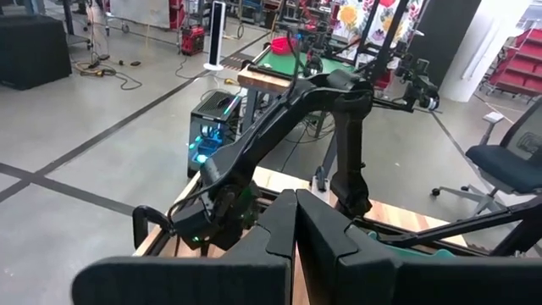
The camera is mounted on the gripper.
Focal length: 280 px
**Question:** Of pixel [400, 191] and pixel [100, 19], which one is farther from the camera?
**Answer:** Pixel [100, 19]

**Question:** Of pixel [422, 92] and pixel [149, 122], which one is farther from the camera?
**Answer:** Pixel [149, 122]

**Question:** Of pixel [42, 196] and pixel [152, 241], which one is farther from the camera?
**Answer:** Pixel [42, 196]

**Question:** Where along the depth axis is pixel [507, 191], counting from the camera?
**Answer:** 1.92 meters

